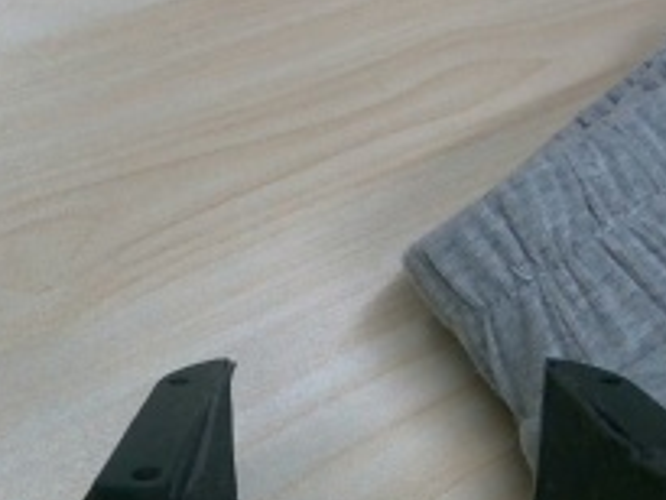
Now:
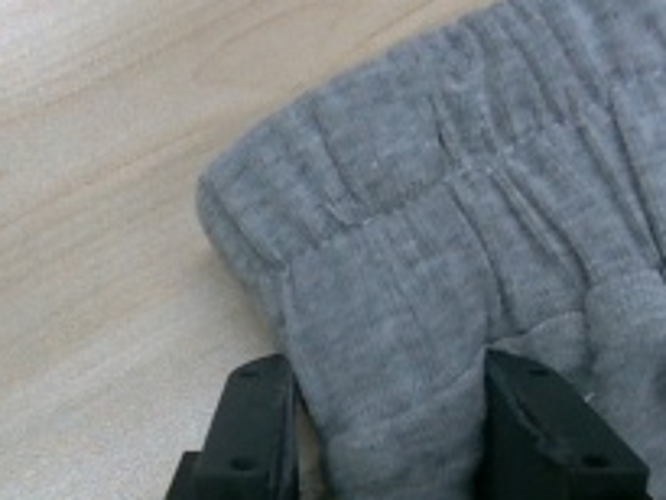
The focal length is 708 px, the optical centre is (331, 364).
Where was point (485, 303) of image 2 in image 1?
moved
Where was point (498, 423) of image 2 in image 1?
on the gripper
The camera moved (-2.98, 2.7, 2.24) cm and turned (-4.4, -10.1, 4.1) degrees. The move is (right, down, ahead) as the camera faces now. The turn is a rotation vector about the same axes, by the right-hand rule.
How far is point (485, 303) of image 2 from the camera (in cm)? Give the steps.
Same point in image 1: it moved, so can't triangulate
Depth ~ 9.1 cm
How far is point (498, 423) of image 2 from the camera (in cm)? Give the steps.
Same point in image 1: it moves with the camera, so can't triangulate
Depth ~ 8.4 cm
